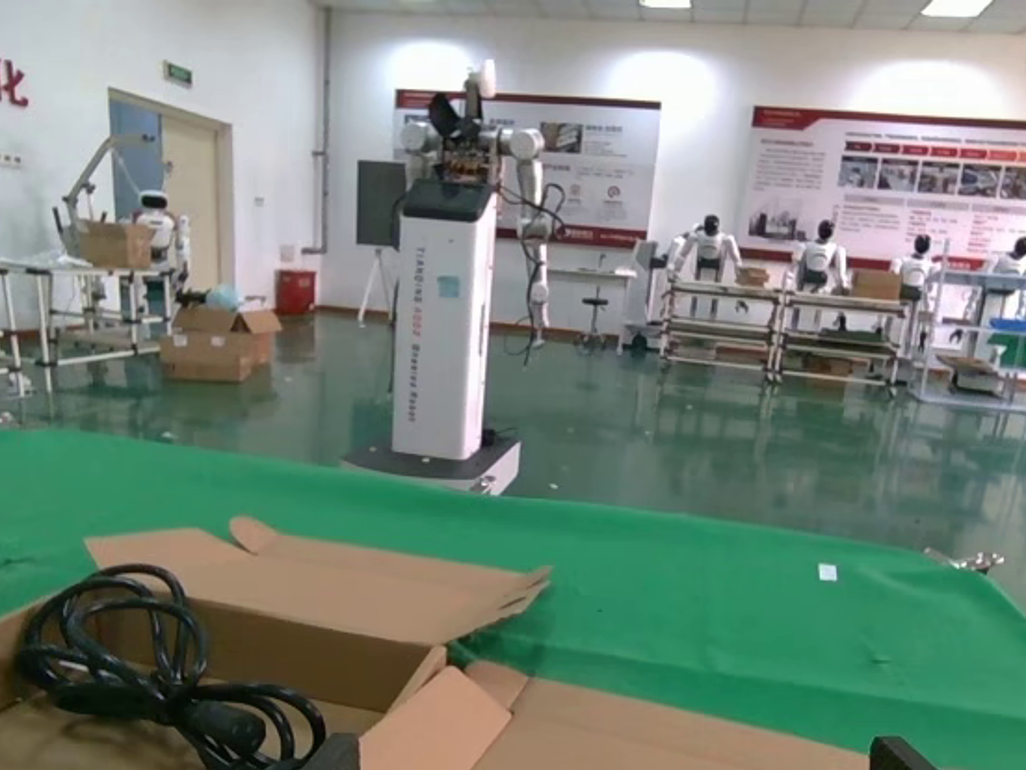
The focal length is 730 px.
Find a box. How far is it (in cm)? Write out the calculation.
Position in the image: (112, 246)
Edges: (113, 268), (116, 224)
Size in pixels = √((116 - 113)² + (268 - 224)²) = 44 px
True size ≈ 27.6 cm
Distance = focal length × true size / size in pixels = 730 × 27.6 / 44 = 457.9 cm
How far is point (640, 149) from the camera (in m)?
6.31
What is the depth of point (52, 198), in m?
4.77
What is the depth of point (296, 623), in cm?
45.1
